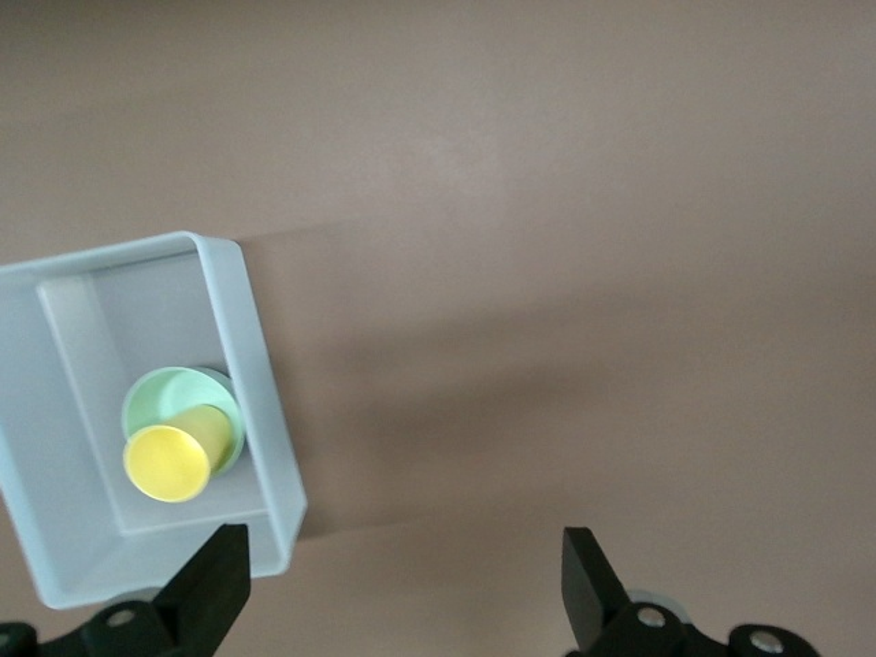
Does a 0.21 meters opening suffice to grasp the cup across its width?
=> Yep.
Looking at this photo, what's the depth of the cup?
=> 0.470 meters.
